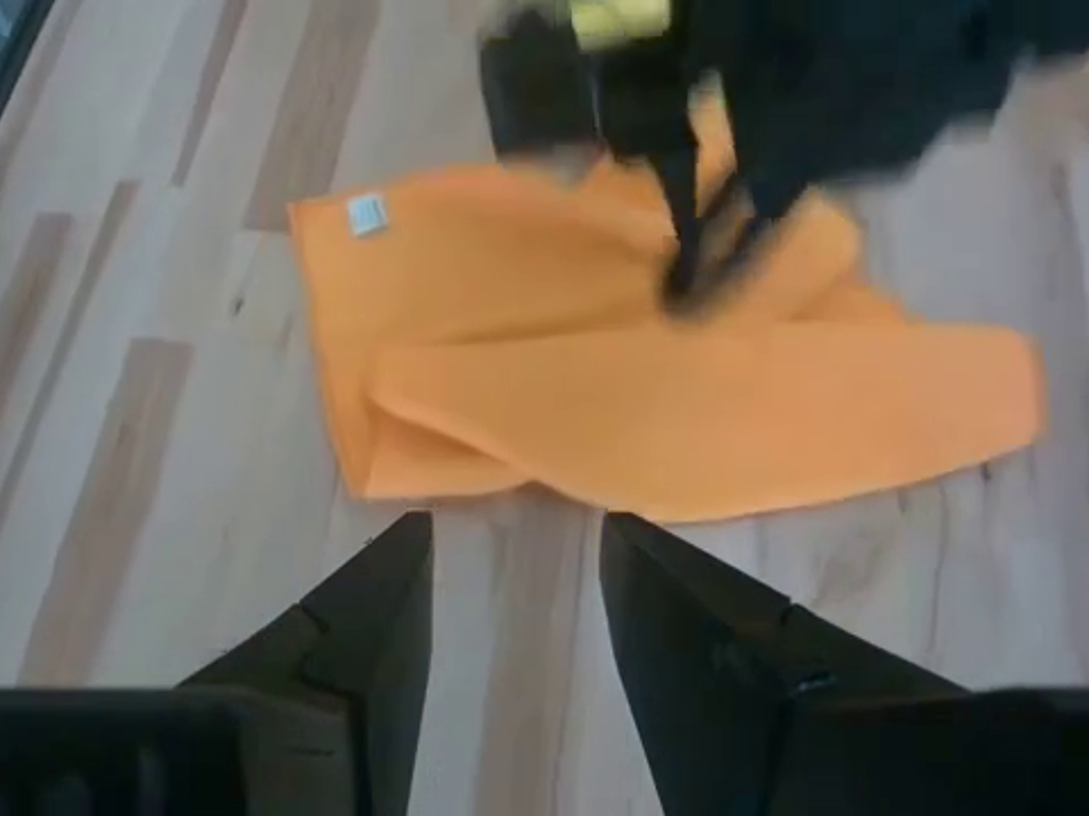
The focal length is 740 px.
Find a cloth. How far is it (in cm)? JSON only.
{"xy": [513, 372], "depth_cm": 36.6}
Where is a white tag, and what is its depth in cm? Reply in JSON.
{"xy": [366, 207], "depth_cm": 41.6}
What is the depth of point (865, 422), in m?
0.34
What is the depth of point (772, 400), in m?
0.35
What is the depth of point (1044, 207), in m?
0.38
